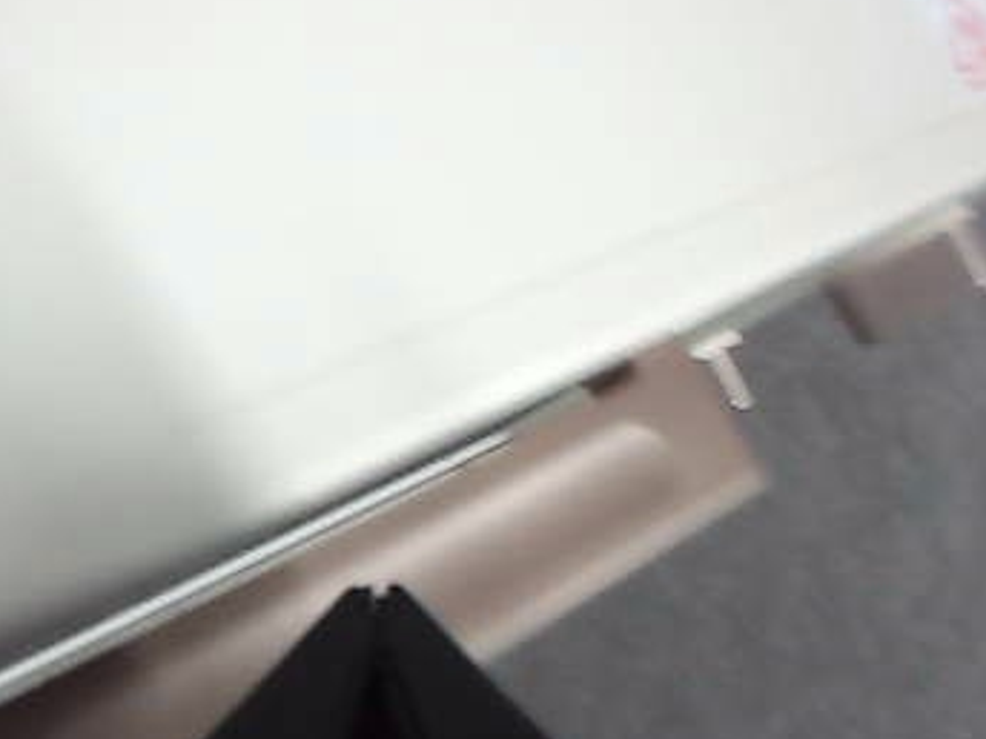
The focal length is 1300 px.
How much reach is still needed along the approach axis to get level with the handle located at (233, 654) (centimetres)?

2.6

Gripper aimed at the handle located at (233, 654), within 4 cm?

Yes.

